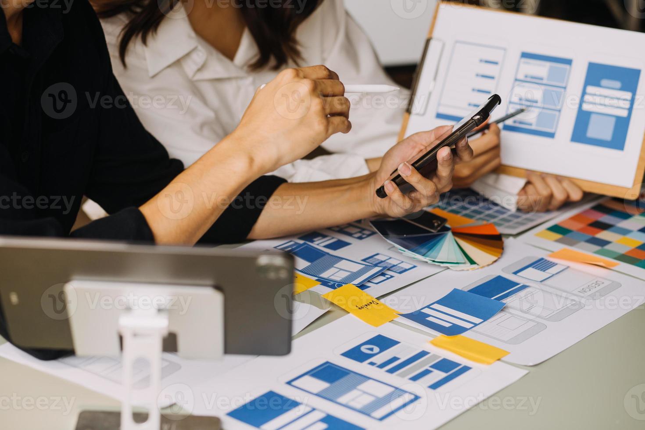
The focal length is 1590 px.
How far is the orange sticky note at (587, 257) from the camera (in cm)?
163.8
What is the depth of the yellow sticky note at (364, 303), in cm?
151.6
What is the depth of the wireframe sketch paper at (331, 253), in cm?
161.8
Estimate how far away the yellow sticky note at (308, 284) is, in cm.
156.1
